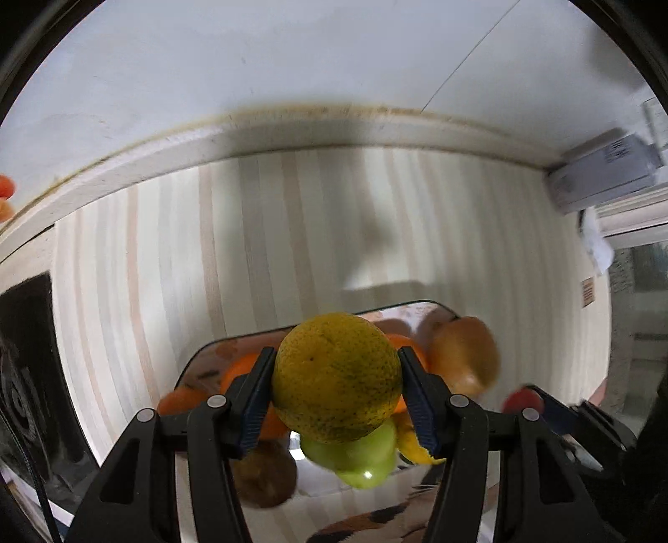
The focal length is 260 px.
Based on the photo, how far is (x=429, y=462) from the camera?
0.548 ft

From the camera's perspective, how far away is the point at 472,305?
24.7 centimetres

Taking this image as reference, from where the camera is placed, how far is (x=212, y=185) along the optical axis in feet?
0.665

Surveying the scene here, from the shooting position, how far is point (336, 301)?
0.218 meters

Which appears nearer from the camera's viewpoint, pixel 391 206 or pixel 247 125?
pixel 247 125

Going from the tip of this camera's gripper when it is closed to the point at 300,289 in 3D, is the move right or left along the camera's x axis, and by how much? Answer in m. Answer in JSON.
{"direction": "left", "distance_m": 0.029}

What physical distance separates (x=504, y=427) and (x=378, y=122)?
0.238 metres

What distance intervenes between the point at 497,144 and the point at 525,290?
19.1cm

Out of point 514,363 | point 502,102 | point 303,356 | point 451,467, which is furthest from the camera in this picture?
point 514,363

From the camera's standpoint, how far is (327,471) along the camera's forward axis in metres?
0.190

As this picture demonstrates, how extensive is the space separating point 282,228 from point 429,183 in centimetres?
16.2

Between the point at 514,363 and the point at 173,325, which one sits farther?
the point at 514,363

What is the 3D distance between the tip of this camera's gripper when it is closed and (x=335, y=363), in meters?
0.040

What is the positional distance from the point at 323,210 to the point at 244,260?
0.082 m

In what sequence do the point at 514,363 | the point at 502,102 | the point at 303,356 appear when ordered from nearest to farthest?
1. the point at 303,356
2. the point at 502,102
3. the point at 514,363

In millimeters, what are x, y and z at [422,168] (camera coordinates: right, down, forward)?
(94, -125, 246)

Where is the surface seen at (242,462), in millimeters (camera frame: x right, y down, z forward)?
(-64, 122, 136)

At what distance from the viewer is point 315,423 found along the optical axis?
84mm

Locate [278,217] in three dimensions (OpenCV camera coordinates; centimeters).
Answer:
(-4.9, -5.7, 21.3)

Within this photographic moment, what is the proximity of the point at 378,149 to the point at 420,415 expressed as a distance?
0.245 meters

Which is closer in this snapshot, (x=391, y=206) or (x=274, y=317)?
(x=274, y=317)

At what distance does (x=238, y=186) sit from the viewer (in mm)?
207

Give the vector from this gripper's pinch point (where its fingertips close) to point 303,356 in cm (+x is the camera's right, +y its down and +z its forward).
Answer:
(-1.2, -0.8, -3.7)

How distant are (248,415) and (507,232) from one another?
1.087 ft

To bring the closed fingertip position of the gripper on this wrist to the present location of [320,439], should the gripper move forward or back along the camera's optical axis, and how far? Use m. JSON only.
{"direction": "back", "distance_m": 0.044}

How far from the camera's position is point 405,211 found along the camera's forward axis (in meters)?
0.237

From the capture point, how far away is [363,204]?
22.9cm
